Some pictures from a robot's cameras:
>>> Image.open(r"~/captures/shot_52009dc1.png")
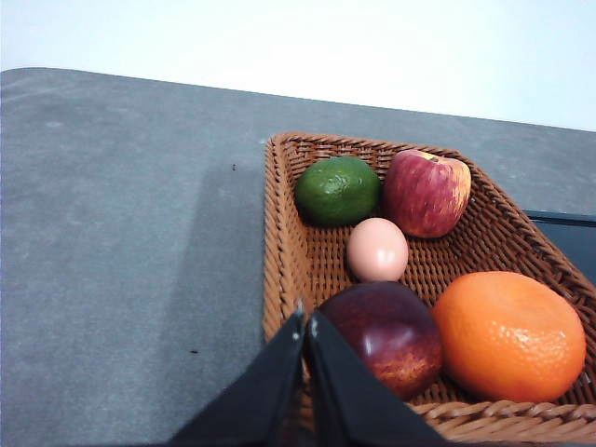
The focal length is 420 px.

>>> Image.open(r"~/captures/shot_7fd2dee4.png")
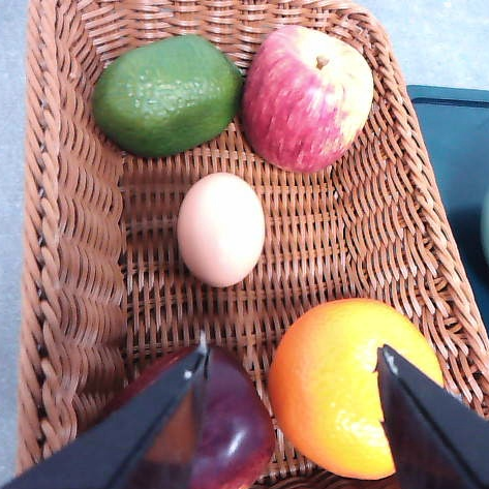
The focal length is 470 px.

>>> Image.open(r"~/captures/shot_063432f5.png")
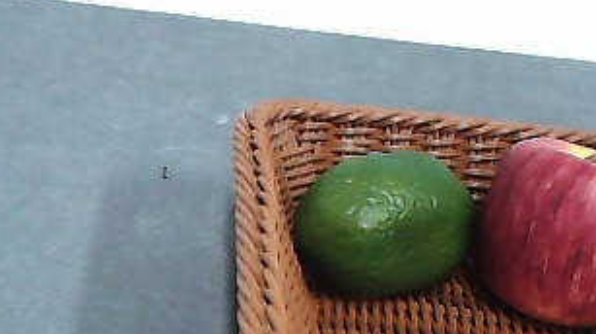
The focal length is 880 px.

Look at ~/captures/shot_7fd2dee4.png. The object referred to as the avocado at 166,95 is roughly 81 millimeters long.
